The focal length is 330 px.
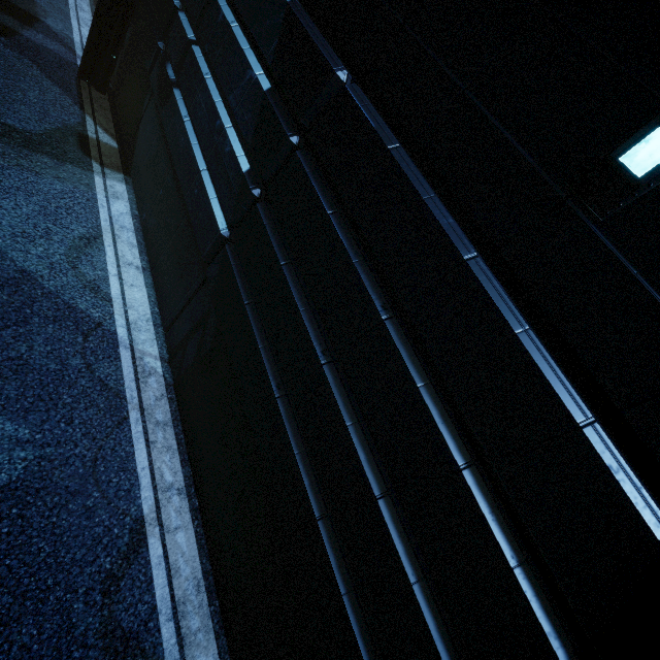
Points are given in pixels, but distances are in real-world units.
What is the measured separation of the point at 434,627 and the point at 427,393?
2.00 m

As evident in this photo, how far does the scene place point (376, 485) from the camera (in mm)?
3318

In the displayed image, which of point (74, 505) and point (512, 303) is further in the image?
point (74, 505)

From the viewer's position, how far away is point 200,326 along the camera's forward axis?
6129 millimetres

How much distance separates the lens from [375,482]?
3330 mm

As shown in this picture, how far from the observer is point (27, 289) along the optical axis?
584 centimetres

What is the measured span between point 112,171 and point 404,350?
31.7 feet

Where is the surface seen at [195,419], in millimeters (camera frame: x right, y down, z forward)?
(-2468, 1636, 6051)

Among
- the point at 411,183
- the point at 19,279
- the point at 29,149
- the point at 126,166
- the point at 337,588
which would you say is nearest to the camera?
the point at 411,183

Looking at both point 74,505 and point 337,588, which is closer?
point 337,588

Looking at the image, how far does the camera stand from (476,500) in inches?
105

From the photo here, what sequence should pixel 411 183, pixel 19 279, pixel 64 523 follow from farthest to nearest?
pixel 19 279 > pixel 64 523 > pixel 411 183

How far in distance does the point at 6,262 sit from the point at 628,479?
878cm

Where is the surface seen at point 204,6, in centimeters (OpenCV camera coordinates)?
(-240, -619, 632)

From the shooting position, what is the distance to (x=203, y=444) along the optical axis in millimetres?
5816

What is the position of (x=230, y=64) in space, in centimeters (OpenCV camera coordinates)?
(-168, -449, 557)

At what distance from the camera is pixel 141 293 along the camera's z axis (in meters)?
7.38

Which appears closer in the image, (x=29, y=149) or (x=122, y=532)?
(x=122, y=532)

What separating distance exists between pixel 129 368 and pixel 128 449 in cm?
153

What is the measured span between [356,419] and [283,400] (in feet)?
3.79

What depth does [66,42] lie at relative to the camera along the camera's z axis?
1047cm

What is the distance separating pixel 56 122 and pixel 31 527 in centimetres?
937

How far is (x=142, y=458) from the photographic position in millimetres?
5629
